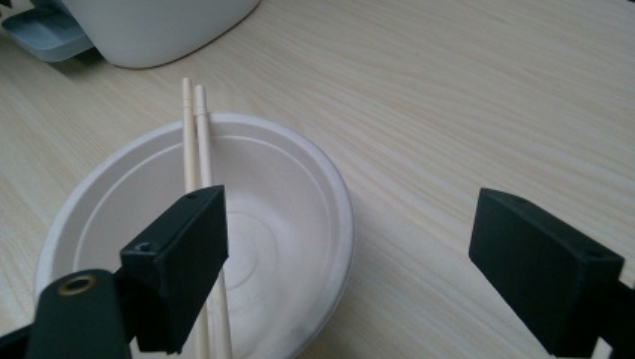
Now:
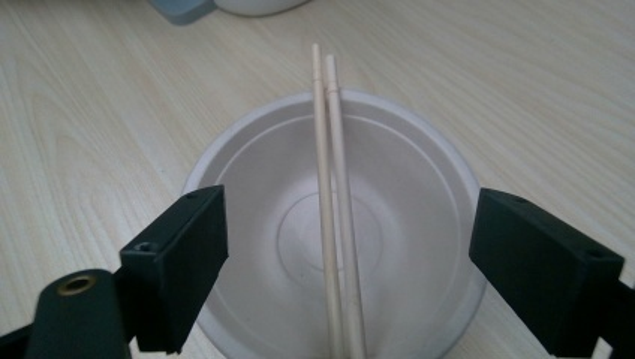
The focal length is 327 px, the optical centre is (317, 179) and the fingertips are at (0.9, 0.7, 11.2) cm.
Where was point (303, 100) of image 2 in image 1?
[177, 128]
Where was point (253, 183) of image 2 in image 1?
[135, 217]
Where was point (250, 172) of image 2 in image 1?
[130, 206]
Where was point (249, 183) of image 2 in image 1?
[130, 217]
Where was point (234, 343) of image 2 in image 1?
out of view
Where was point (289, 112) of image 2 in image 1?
[167, 140]
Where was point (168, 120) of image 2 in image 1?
[59, 173]
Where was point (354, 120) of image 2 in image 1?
[228, 139]
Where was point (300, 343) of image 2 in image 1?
out of view
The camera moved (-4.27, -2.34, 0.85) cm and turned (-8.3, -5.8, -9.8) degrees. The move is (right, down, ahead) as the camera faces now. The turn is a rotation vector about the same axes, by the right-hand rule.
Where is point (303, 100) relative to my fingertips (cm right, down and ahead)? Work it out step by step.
Match in image 1: (177, 128)
Lens distortion: small
Corrected for the turn = (177, 128) rotated by (8.3, 5.8, 9.8) degrees = (225, 60)
Disparity in x = 225 - 303 = -78 px
Pixels from centre = 225 - 317 = -92 px
Depth = (focal length * move right - pixels from centre * move ahead) / disparity = (327 * (-4.27) - (-92) * 0.85) / (-78) = (-1396.29 - (-78.2)) / (-78) = -1318.09 / (-78) = 16.9 cm
Right of the camera = (x - centre x) * depth / focal length = (303 - 317) * 16.9 / 327 = -0.7 cm
Down from the camera = (y - centre y) * depth / focal length = (100 - 179) * 16.9 / 327 = -4.1 cm
Offset = (right, down, depth) - fingertips = (-0.7, -4.1, 16.9) - (0.9, 0.7, 11.2) = (-1.6, -4.8, 5.7) cm
Is that point where the fingertips would close? no
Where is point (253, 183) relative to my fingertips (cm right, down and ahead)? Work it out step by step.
Match in image 1: (135, 217)
Lens distortion: small
Corrected for the turn = (135, 217) rotated by (8.3, 5.8, 9.8) degrees = (176, 142)
Disparity in x = 176 - 253 = -77 px
Pixels from centre = 176 - 317 = -141 px
Depth = (focal length * move right - pixels from centre * move ahead) / disparity = (327 * (-4.27) - (-141) * 0.85) / (-77) = (-1396.29 - (-119.85)) / (-77) = -1276.44 / (-77) = 16.6 cm
Right of the camera = (x - centre x) * depth / focal length = (253 - 317) * 16.6 / 327 = -3.2 cm
Down from the camera = (y - centre y) * depth / focal length = (183 - 179) * 16.6 / 327 = 0.2 cm
Offset = (right, down, depth) - fingertips = (-3.2, 0.2, 16.6) - (0.9, 0.7, 11.2) = (-4.1, -0.5, 5.4) cm
Is that point where the fingertips would close? no
